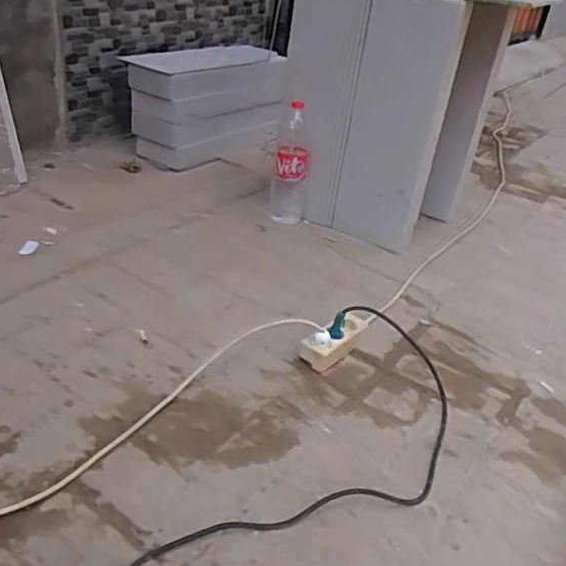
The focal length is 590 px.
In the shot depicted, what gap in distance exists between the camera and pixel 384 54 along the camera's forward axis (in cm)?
144.0

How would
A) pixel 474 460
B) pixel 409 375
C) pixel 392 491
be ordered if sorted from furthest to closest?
pixel 409 375 → pixel 474 460 → pixel 392 491

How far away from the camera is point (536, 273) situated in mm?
1513

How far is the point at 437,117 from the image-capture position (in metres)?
1.39

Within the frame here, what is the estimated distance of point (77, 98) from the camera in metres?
2.02

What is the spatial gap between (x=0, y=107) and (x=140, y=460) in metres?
1.34

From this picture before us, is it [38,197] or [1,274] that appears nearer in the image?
[1,274]

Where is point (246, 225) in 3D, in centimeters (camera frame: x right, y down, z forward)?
(-10.0, -15.8, 160.2)

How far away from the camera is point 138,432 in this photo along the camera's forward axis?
2.973 ft

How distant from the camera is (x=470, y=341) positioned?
1.24 meters

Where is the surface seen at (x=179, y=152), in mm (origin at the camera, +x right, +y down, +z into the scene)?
(-357, -448, 1975)

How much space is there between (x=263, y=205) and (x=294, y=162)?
22.1 cm

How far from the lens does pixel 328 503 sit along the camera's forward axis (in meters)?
0.82

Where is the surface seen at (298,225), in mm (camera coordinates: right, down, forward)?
(40, -158, 1602)

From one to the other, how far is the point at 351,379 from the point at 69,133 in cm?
153.5

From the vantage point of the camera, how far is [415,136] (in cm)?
142.3

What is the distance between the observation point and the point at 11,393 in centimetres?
95.5

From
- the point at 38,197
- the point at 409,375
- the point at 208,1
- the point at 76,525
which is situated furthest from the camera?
the point at 208,1

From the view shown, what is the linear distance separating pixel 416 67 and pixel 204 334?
2.656 ft

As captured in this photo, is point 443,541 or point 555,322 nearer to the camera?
point 443,541

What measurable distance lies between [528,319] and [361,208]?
0.47 metres

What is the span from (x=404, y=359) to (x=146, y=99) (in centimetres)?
132.1
